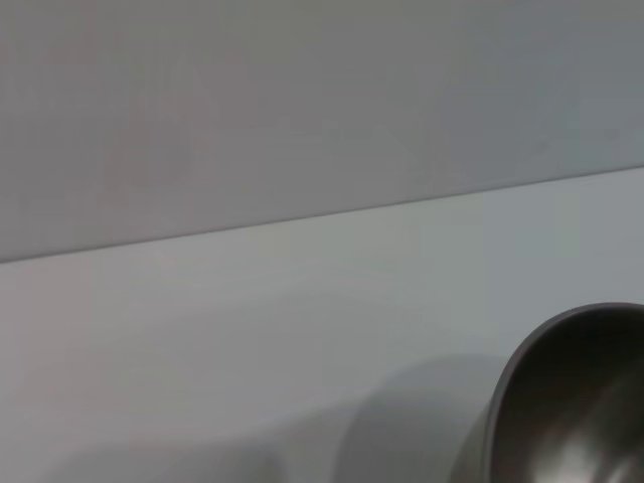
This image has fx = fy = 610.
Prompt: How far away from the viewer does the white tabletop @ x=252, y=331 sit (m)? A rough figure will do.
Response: It's about 0.37 m away.

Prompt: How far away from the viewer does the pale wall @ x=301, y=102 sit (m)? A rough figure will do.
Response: It's about 0.36 m away.

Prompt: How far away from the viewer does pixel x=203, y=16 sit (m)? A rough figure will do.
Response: It's about 0.29 m away.

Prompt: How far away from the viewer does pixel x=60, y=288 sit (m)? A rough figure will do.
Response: It's about 0.37 m away.

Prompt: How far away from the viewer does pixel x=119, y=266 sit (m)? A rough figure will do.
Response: It's about 0.38 m away.

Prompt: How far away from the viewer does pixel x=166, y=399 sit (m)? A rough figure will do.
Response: It's about 0.33 m away.

